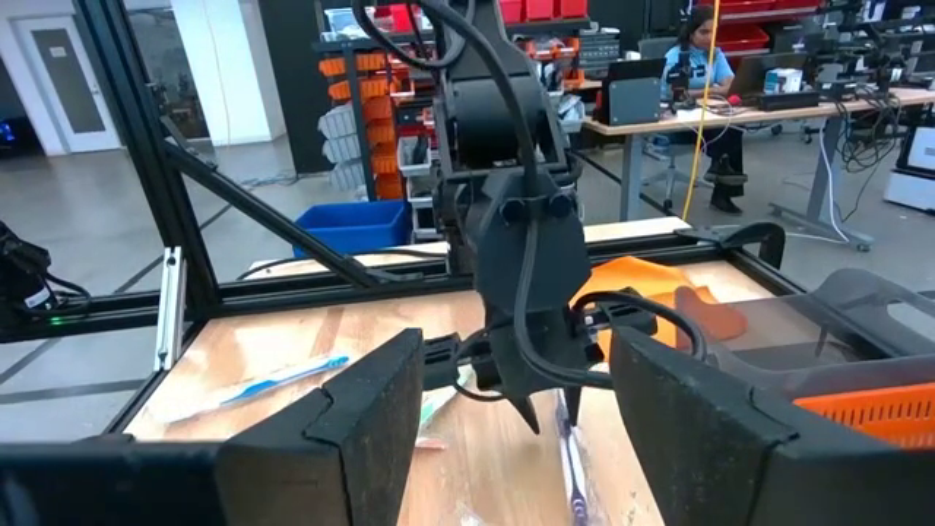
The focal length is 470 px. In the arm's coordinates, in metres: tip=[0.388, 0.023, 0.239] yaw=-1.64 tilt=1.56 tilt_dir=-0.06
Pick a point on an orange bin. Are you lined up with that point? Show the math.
Orange bin: pixel (891, 414)
Going straight down, the gripper lands: below the image
Error right in the image ≈ 0.275 m
Error up in the image ≈ 0.182 m
Image right, in the arm's axes = (cos(yaw), sin(yaw)) = (cos(-1.64), sin(-1.64)) = (-0.069, -0.998)
Image up, in the arm's axes = (-sin(yaw), cos(yaw)) = (0.998, -0.069)
Move = error right * image right + error up * image up = 0.275 * (-0.069, -0.998) + 0.182 * (0.998, -0.069) = (0.163, -0.287) m
Goal = tip + move = (0.388, 0.023) + (0.163, -0.287) = (0.551, -0.264) m
Distance to move = sqrt(0.163^2 + (-0.287)^2) = 0.330 m
Lined up (within 0.02 m)? 0.330 >= 0.02, so no
